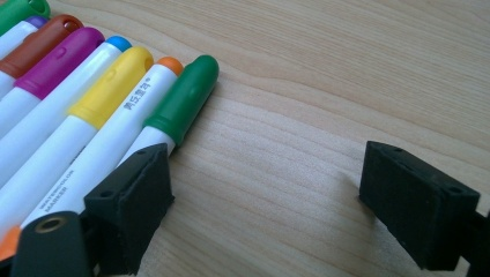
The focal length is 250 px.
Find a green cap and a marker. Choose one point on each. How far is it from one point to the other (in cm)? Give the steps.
Green cap: pixel (176, 112), depth ≈ 10.4 cm
Marker: pixel (26, 136), depth ≈ 9.4 cm
Gap in the image plane ≈ 5.5 cm
Depth gap = 10.4 − 9.4 = 1.0 cm
Total distance = √(gap in the image plane² + depth gap²) = √(5.5² + 1.0²) = 5.6 cm
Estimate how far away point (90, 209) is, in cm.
5.5
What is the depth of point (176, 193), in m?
0.103
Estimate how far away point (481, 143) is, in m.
0.115
